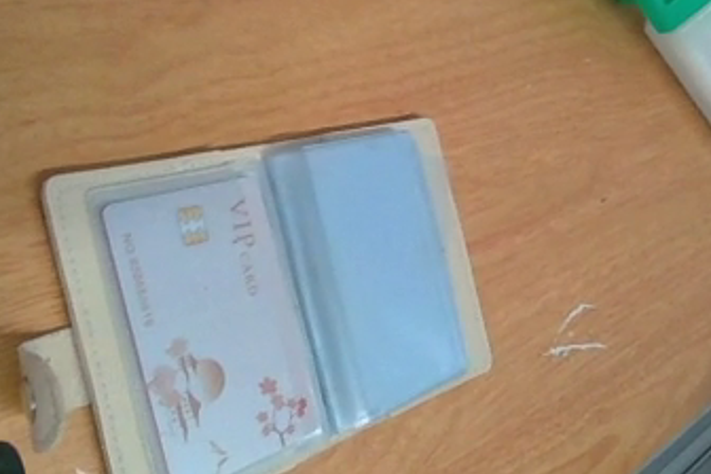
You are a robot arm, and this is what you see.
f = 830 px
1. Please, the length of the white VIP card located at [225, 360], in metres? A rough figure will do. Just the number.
0.09
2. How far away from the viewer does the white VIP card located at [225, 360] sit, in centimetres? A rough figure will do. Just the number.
25
